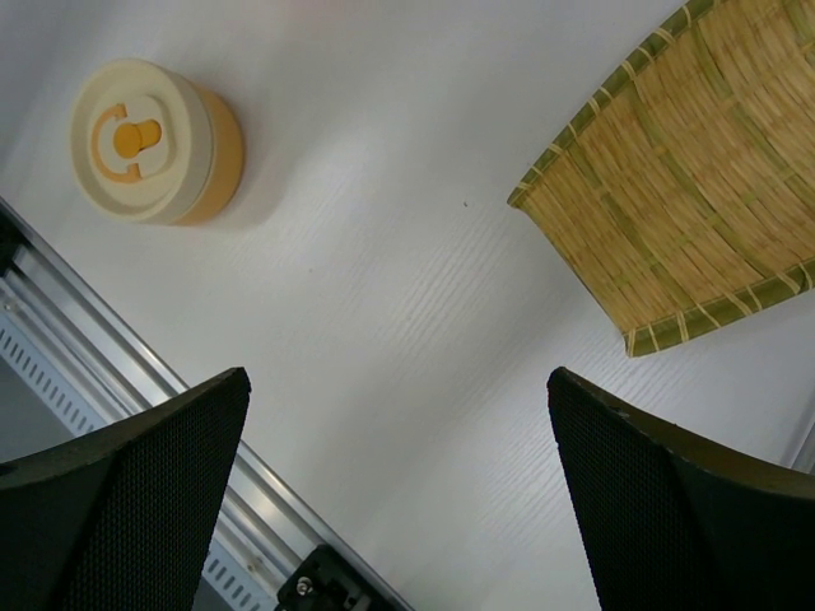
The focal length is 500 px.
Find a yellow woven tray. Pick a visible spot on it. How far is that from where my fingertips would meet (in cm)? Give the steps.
Where the fingertips would meet: at (394, 377), depth ≈ 14.9 cm
Yellow woven tray: at (671, 194), depth ≈ 30.1 cm
Forward = object depth − fingertip depth = 30.1 − 14.9 = 15.2 cm
Right of the fingertips ≈ 16.5 cm
Down from the fingertips ≈ -9.1 cm
Total distance = √(forward² + right² + down²) = √(15.2² + 16.5² + (-9.1)²) = 24.2 cm
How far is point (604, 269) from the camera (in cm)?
30.5
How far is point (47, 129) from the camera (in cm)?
46.2
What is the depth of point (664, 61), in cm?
28.5
